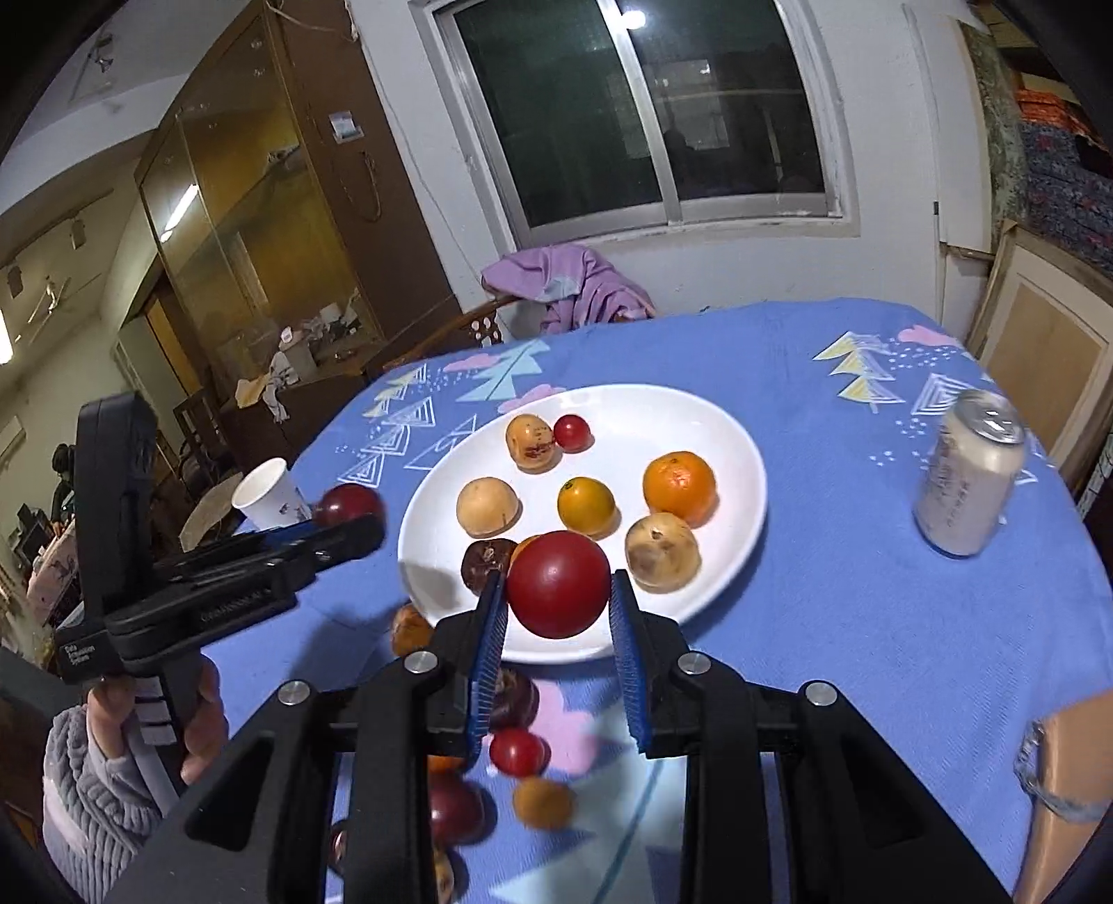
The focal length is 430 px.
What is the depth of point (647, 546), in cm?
22.7
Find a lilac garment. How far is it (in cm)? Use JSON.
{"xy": [577, 284], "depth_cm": 99.9}
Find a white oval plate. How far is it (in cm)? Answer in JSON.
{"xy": [639, 425], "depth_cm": 35.6}
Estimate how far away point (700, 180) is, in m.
1.057
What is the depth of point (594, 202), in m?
1.234
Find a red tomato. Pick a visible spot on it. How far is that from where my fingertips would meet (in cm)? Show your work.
Where the fingertips would meet: at (563, 592), depth ≈ 12.9 cm
Red tomato: at (558, 585), depth ≈ 11.8 cm
Forward = object depth − fingertip depth = 11.8 − 12.9 = -1.1 cm
Right of the fingertips ≈ -0.1 cm
Down from the fingertips ≈ -0.5 cm
Straight-line distance = √(forward² + right² + down²) = √((-1.1)² + (-0.1)² + (-0.5)²) = 1.2 cm
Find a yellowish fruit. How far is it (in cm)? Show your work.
Pixel: (585, 503)
Opposite edges: (557, 501), (616, 512)
Apparent size = √((616 − 557)² + (512 − 501)²) = 60 px
True size ≈ 3.8 cm
Distance = focal length × true size / apparent size = 430 × 3.8 / 60 = 27.2 cm
